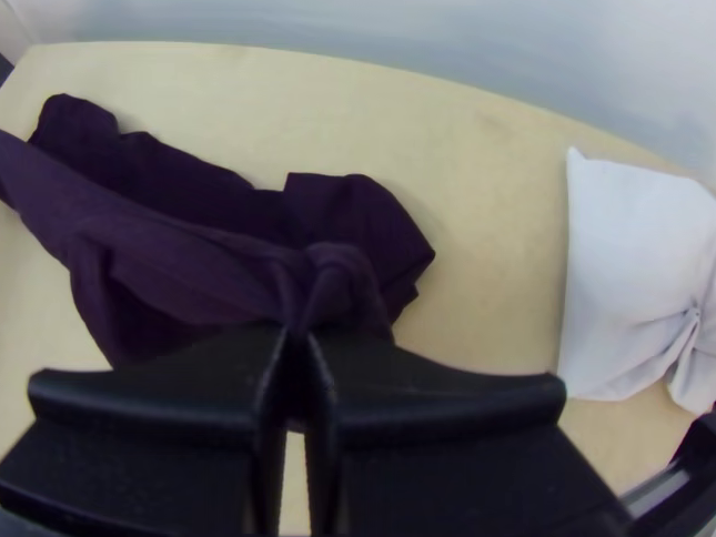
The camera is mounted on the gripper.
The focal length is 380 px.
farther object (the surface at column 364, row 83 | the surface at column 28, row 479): The surface at column 364, row 83.
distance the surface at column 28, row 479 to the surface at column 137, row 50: 22.5 inches.
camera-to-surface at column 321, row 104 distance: 13.6 inches.
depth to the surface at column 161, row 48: 15.7 inches.
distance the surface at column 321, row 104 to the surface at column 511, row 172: 7.5 inches.
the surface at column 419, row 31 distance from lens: 16.5 inches.
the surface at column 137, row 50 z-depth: 16.0 inches.
